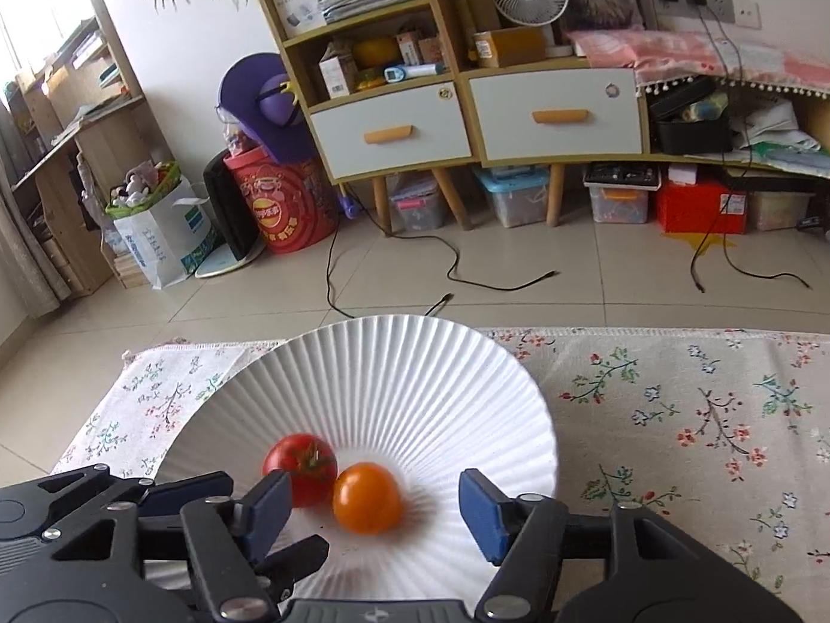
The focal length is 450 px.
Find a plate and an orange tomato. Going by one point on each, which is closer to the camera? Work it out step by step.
Plate: at (426, 398), depth ≈ 23.0 cm
Orange tomato: at (366, 501), depth ≈ 18.7 cm
Comparison: 18.7 < 23.0
Answer: orange tomato
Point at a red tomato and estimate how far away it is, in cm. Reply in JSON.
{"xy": [303, 455], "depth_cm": 20.7}
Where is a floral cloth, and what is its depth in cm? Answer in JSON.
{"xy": [729, 431], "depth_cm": 17.7}
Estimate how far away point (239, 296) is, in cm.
120.1
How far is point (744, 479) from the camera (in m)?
0.156
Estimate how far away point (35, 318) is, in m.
1.776
